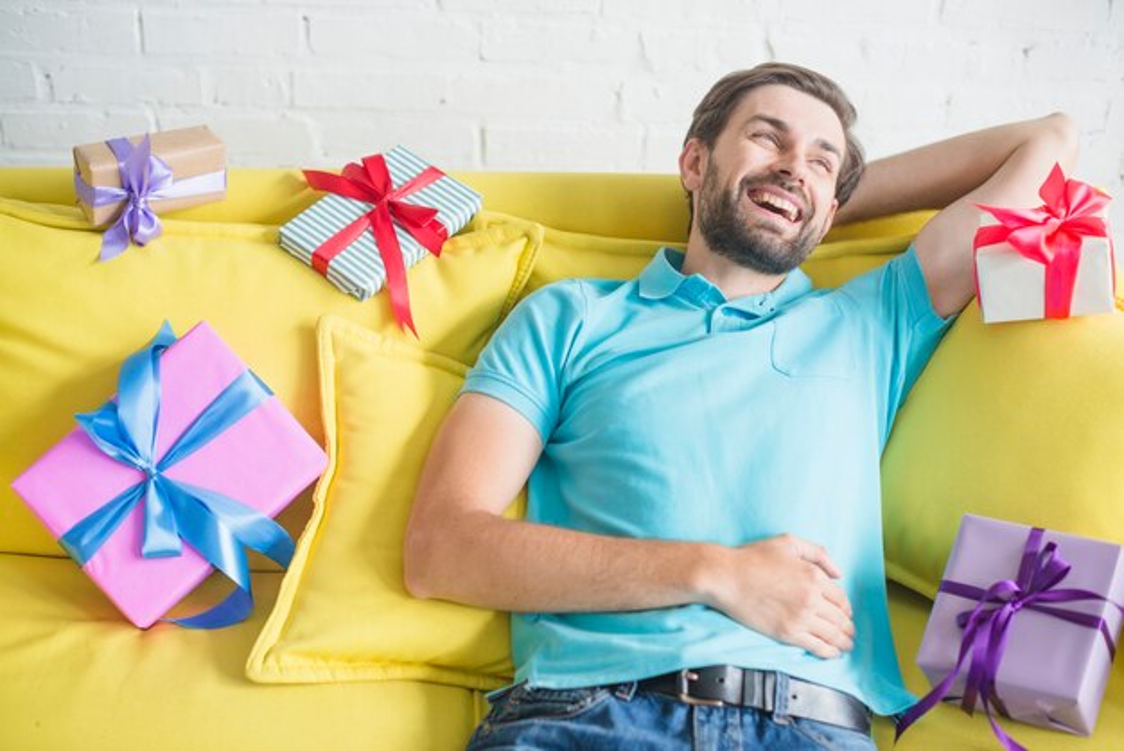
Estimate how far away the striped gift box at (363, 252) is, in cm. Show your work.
Edge pixels: (327, 280), (460, 182)
Real span ≈ 24.0 cm
Span in pixels = √((460 − 327)² + (280 − 182)²) = 165 px
Focal length ≈ 1210 px
Distance = focal length × real span ÷ span in pixels = 1210 × 24.0 ÷ 165 = 176.0 cm
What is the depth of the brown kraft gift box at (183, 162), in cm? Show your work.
Edge pixels: (76, 189), (226, 164)
Real span ≈ 22.3 cm
Span in pixels = √((226 − 76)² + (189 − 164)²) = 152 px
Distance = focal length × real span ÷ span in pixels = 1210 × 22.3 ÷ 152 = 177.5 cm
